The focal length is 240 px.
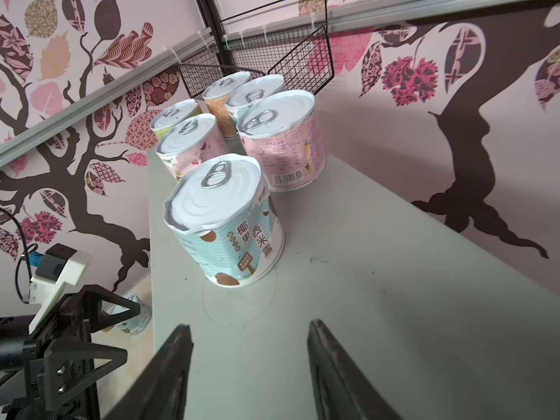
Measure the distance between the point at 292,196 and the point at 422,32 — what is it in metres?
0.33

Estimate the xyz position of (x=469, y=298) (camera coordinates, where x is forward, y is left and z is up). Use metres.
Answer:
(0.139, -0.096, -0.042)

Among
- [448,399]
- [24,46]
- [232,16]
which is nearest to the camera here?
[448,399]

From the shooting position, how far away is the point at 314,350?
3.65 inches

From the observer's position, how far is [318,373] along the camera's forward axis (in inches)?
3.50

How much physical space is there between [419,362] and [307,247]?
0.276ft

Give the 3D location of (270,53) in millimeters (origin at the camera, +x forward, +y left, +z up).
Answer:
(556, 25, 356)

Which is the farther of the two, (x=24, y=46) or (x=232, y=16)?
(x=232, y=16)

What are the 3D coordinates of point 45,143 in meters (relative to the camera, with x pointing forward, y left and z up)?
(0.458, 0.530, 0.141)

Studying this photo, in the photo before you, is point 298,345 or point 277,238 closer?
point 298,345

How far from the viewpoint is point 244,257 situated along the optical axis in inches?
6.17

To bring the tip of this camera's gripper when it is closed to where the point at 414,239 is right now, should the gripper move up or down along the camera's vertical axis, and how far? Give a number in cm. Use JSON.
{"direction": "up", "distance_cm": 2.9}

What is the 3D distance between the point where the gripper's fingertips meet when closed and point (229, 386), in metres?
0.06

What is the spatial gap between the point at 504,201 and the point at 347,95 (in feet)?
1.04

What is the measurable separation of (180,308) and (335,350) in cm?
13.5

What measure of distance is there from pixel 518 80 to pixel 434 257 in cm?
32.7

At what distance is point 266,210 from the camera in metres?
0.16

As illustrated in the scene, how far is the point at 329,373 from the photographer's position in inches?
3.06

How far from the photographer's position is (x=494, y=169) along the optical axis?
0.42m

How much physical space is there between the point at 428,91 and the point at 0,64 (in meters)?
0.78

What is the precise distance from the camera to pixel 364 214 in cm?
19.1

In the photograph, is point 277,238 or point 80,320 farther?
point 80,320

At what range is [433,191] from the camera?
513 millimetres

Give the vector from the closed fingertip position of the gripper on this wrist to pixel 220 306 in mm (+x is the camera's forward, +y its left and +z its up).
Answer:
(71, 29, -18)

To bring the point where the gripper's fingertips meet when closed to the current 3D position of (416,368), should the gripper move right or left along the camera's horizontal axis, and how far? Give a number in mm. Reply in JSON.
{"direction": "right", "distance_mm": 77}

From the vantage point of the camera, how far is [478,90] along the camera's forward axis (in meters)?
0.37

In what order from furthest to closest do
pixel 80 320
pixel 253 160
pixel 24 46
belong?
pixel 24 46 > pixel 80 320 > pixel 253 160
